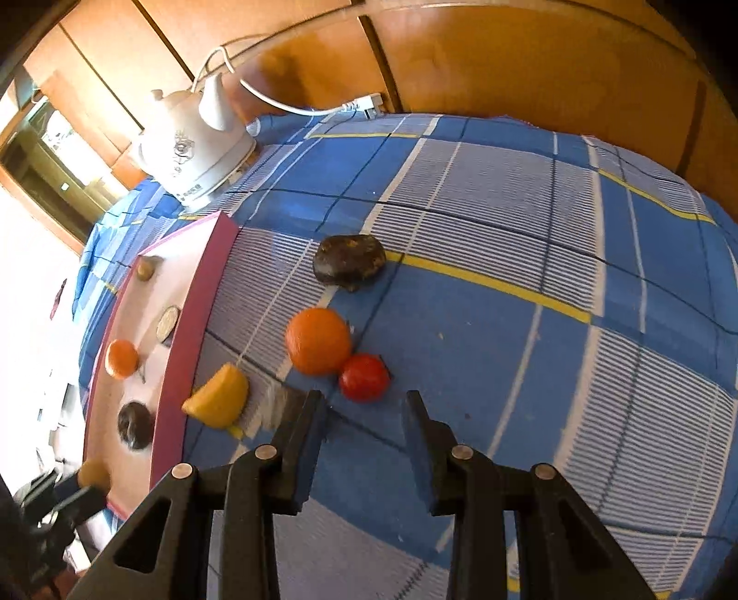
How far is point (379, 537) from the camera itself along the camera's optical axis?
0.120m

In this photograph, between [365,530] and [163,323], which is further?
[163,323]

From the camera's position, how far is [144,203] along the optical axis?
1.793 feet

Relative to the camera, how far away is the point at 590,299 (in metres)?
0.136

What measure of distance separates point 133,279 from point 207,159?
19.0 centimetres

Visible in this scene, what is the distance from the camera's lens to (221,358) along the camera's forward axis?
201 mm

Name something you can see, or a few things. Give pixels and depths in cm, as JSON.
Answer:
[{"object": "red tomato", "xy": [365, 376], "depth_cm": 14.4}, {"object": "tray wall", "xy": [194, 342], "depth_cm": 20.3}, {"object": "dark lumpy fruit", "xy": [349, 262], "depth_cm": 16.8}, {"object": "yellow fruit wedge", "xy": [219, 397], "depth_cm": 16.1}]

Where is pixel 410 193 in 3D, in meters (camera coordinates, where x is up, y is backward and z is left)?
(0.107, -0.215, -0.039)

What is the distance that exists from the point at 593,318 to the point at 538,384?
57 millimetres

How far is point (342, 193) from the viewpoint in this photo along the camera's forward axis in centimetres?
23.9

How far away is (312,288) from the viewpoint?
204mm

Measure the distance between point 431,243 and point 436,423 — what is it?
13.3cm

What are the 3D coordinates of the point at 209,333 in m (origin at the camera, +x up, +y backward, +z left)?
(-0.009, -0.217, 0.131)

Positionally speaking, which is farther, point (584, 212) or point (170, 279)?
point (170, 279)

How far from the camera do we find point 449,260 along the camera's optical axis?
0.179 meters

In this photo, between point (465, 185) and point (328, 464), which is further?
point (465, 185)

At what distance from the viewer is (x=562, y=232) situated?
159 millimetres

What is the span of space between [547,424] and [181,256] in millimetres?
384
